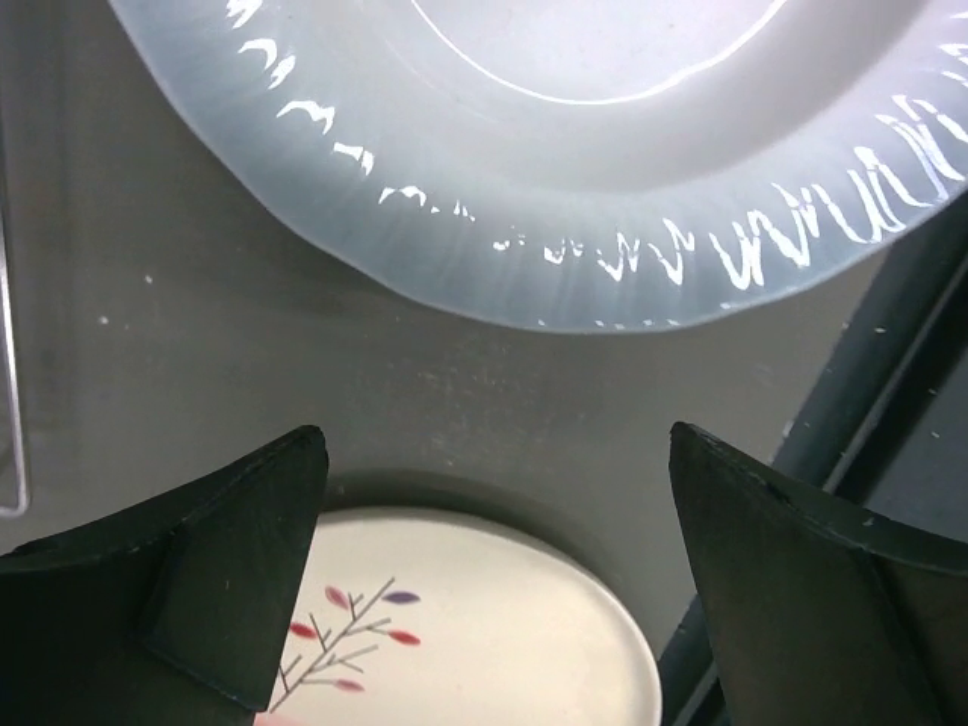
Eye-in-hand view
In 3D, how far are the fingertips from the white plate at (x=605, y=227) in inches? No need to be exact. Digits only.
2
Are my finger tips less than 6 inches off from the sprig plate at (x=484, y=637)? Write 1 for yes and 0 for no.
1
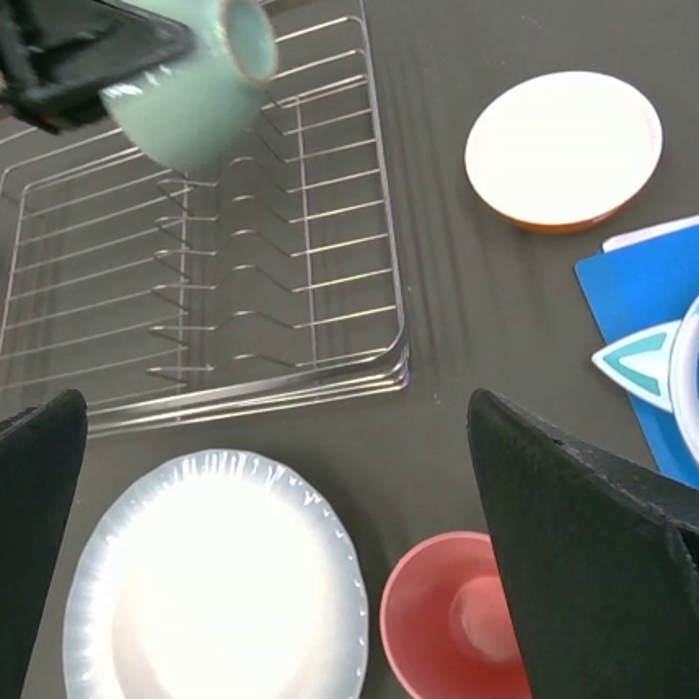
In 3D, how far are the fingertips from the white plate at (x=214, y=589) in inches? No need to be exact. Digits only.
13
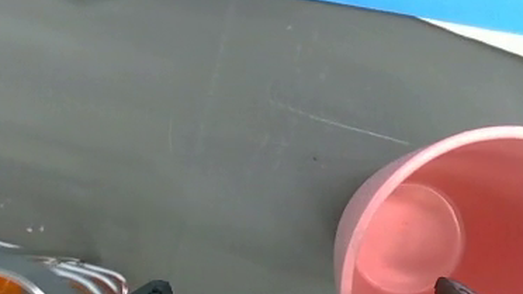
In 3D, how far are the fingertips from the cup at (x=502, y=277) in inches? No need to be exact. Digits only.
3
